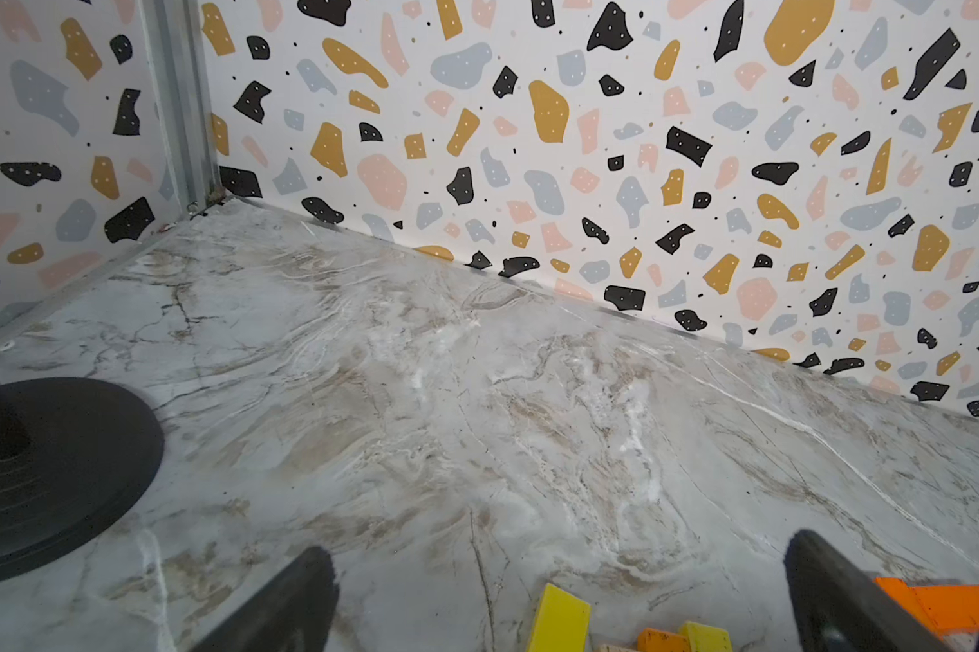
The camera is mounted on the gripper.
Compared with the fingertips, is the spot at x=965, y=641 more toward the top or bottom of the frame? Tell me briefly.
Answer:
The spot at x=965, y=641 is nearer the bottom of the frame than the fingertips.
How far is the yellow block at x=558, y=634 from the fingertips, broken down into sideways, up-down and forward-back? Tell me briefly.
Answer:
I'd say 8 mm right, 172 mm down and 81 mm forward.
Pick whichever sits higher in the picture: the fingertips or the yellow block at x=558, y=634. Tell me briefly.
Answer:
The fingertips are higher in the picture.
